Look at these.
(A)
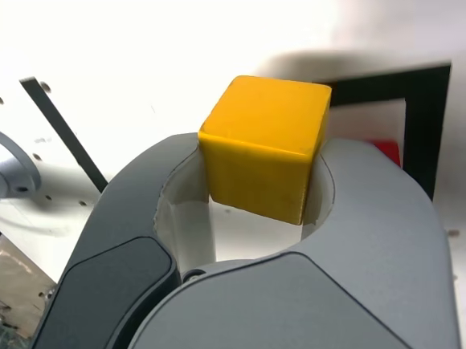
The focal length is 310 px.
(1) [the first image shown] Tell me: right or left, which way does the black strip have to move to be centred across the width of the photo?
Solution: Right
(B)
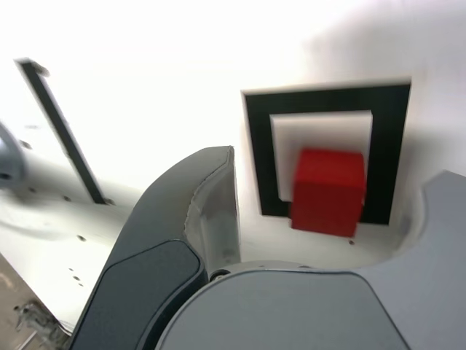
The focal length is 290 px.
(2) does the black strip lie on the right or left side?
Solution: Left
